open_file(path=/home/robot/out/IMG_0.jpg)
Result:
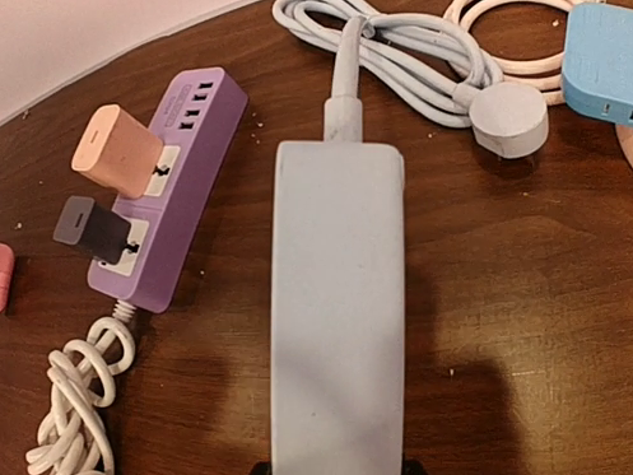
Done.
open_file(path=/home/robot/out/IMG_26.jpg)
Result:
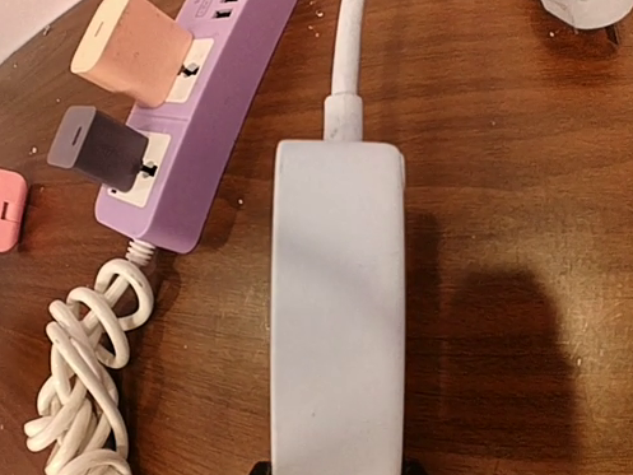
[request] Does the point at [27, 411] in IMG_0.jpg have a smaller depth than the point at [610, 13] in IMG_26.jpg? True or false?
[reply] false
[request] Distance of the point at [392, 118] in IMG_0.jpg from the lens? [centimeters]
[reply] approximately 23.6 cm
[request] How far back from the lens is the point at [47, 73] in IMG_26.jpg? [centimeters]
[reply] approximately 34.9 cm
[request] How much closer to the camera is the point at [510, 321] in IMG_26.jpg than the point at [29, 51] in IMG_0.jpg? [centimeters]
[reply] 27.2 cm
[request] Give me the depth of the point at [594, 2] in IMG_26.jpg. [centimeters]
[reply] approximately 10.1 cm
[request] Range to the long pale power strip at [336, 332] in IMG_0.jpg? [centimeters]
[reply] approximately 8.2 cm
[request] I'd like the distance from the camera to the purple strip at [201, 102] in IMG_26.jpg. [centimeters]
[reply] approximately 17.7 cm
